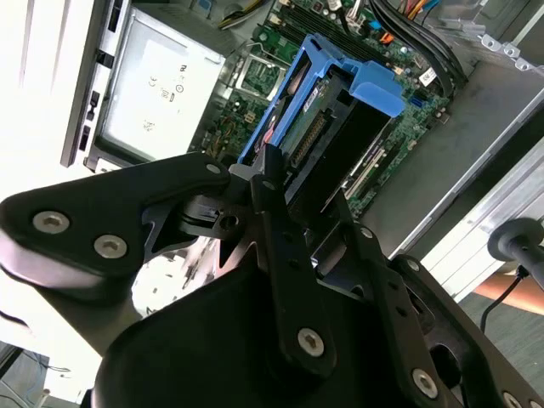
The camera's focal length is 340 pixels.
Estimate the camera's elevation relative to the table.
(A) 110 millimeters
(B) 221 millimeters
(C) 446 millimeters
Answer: C
